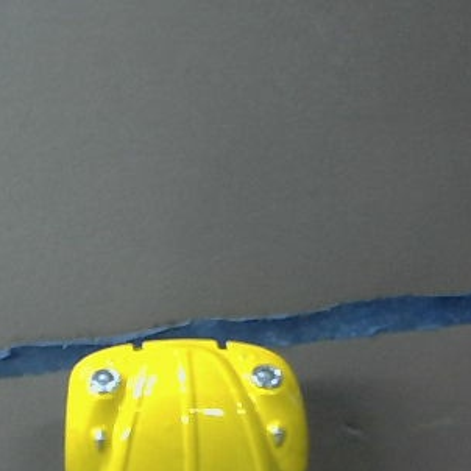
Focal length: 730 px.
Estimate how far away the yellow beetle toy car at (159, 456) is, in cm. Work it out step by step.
Physical size ≈ 4.8 cm
Opposite edges: (64, 456), (306, 456)
Size in pixels = 306 − 64 = 242 px
Depth = focal length × physical size ÷ size in pixels = 730 × 4.8 ÷ 242 = 14.5 cm
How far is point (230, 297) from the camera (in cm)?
19.7
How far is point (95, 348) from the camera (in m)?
0.195
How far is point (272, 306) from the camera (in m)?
0.197
